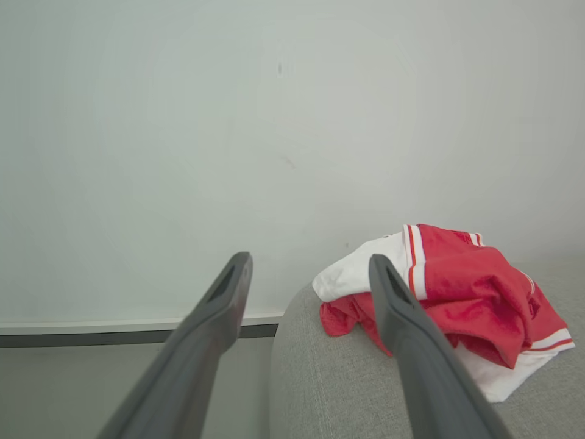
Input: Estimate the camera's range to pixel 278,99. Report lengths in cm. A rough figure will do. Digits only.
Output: 53
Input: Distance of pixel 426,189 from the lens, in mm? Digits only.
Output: 617
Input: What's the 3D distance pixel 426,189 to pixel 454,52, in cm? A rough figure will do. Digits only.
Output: 25
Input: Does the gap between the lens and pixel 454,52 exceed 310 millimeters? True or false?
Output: True.
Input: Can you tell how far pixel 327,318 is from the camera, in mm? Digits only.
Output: 308
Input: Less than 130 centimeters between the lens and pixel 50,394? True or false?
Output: True.
